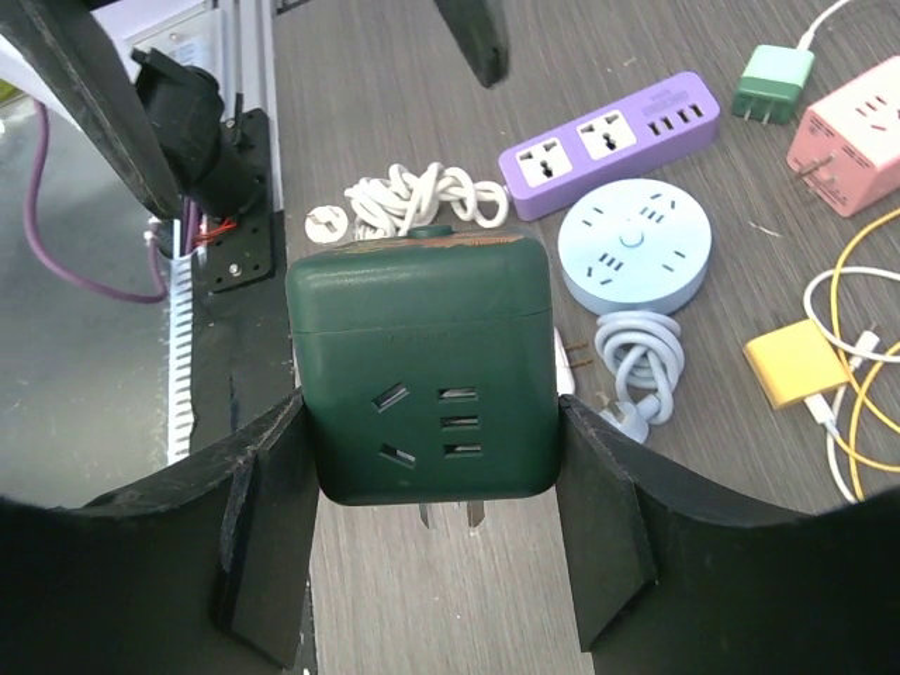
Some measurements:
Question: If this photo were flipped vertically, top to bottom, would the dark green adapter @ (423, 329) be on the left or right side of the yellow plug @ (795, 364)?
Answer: left

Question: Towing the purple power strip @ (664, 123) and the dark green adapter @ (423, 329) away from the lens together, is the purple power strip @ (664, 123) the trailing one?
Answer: no

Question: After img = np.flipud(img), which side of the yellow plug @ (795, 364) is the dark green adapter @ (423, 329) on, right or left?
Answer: left

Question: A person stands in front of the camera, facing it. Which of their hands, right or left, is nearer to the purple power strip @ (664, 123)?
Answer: left

